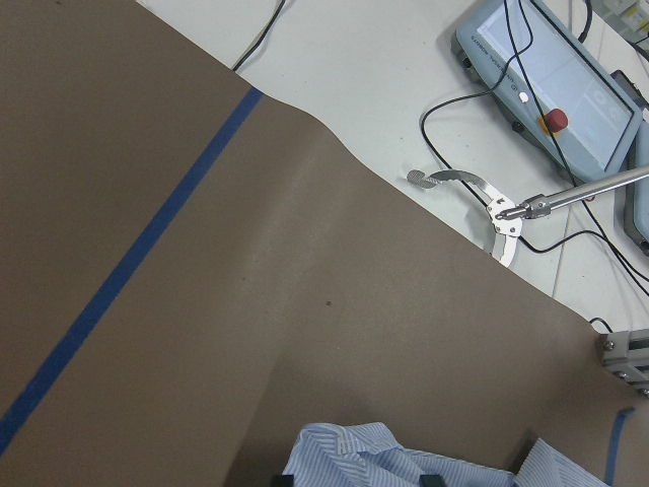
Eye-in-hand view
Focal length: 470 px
Measure how much further back the spot at (256, 143) is relative to the spot at (129, 266). Use cm. Round it.
Just about 6 cm.
Depth estimate for the spot at (58, 94), please. Use cm. Round it.
29 cm.
camera to the spot at (268, 109) distance pls
Use cm. Round it.
35 cm or so.
Distance from the spot at (17, 146) to the spot at (268, 109) (cm)? Round it.
Estimated: 16 cm.
Report the depth value at the spot at (362, 355). Use cm. Round it.
Estimated at 32 cm.
What's the range from the camera to the spot at (40, 295) (cm)? Round it.
Close to 25 cm.
What's the range from the camera to the spot at (17, 146) (cm)? Round it.
Estimated at 27 cm.
